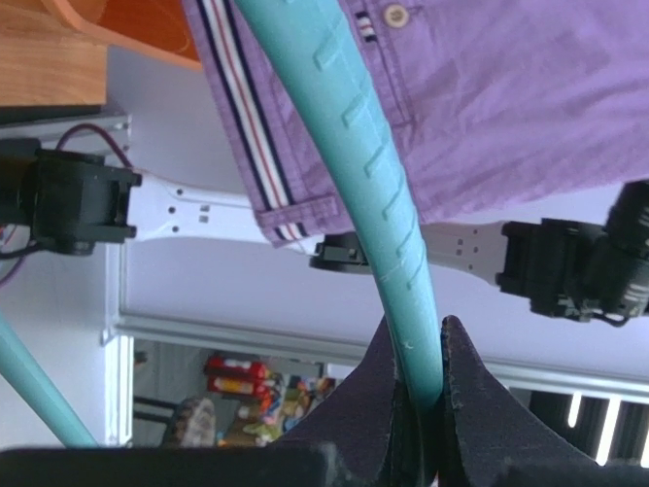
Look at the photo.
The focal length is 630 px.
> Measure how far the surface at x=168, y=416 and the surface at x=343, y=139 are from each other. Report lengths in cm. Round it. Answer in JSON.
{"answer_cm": 196}
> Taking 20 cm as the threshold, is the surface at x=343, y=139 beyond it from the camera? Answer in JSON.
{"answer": false}
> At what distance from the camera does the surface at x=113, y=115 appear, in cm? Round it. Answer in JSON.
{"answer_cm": 87}
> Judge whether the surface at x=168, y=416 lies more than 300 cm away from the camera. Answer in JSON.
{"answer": false}
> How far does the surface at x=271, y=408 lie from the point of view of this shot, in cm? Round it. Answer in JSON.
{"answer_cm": 523}
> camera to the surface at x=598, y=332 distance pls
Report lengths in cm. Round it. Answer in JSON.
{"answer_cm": 86}
